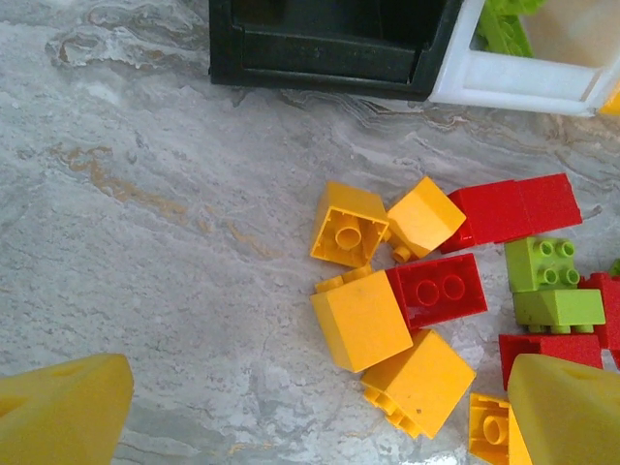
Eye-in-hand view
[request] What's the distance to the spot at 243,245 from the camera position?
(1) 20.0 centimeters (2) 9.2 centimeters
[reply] 1
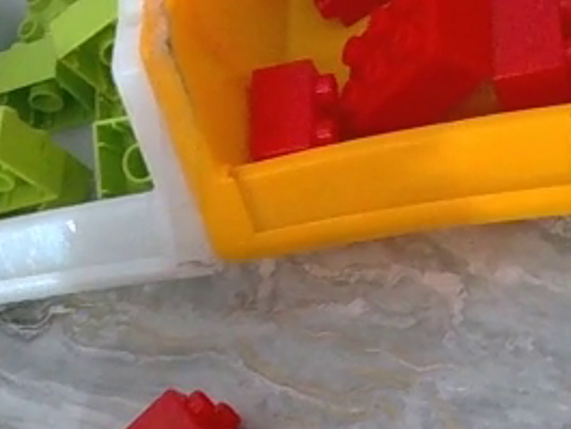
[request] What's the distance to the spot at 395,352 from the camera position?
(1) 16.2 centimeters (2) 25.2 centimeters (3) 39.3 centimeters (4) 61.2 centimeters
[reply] 2
